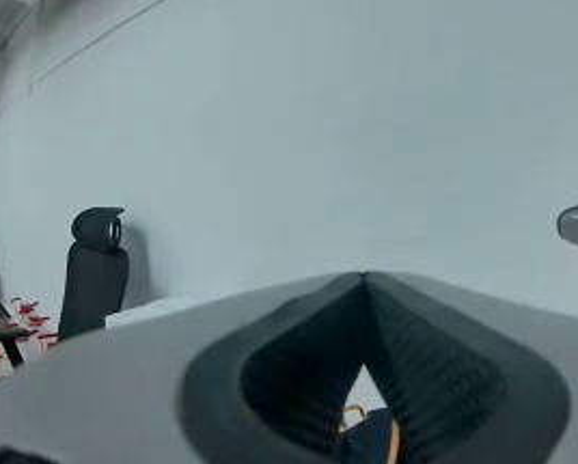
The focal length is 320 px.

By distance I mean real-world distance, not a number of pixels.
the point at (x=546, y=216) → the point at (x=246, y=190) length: 84 cm
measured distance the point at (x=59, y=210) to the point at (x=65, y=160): 31 cm
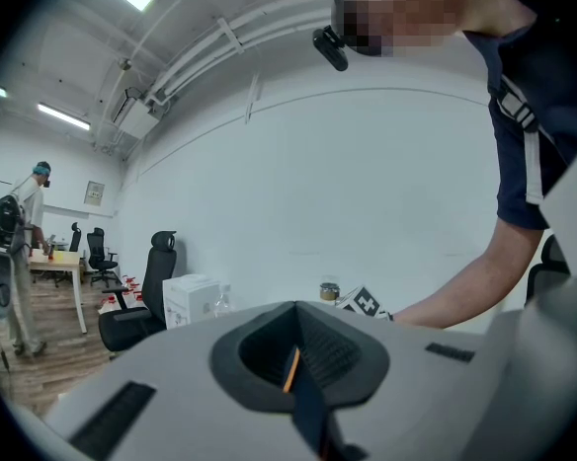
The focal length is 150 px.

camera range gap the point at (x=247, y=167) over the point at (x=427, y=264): 43 cm
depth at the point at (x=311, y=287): 72 cm
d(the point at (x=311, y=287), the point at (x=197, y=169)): 137 cm
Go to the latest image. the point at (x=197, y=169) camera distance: 119 cm
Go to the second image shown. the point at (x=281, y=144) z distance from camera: 88 cm
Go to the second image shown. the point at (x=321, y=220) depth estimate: 74 cm
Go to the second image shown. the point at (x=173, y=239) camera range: 107 cm
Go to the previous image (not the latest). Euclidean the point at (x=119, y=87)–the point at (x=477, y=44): 164 cm
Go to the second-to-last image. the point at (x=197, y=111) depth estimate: 116 cm
